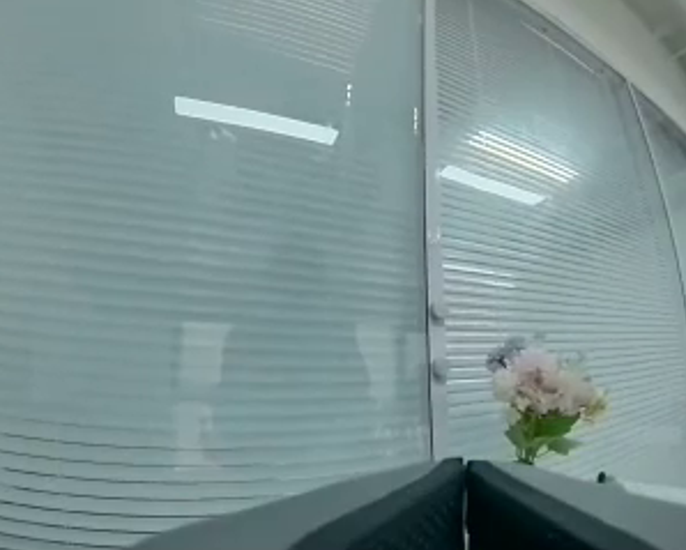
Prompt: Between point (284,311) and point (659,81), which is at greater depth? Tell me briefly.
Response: Measured from the camera, the farther of point (284,311) and point (659,81) is point (659,81).

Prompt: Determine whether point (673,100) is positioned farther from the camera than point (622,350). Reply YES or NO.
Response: YES

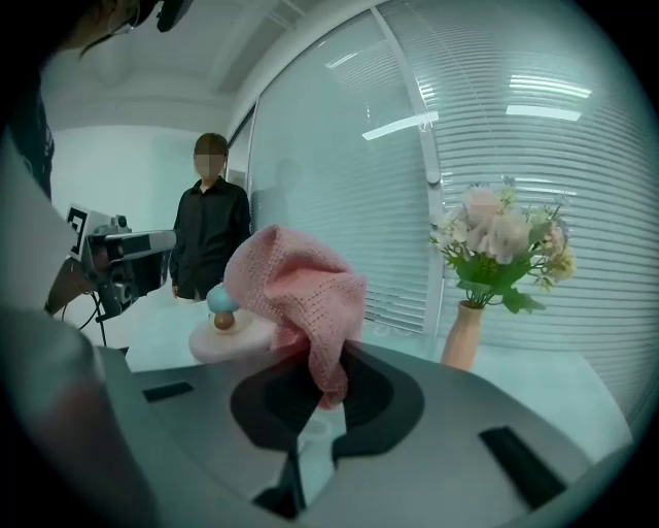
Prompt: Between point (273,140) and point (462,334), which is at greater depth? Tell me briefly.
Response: Measured from the camera, the farther of point (273,140) and point (462,334) is point (273,140).

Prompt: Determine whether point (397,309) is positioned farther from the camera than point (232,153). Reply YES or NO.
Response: NO

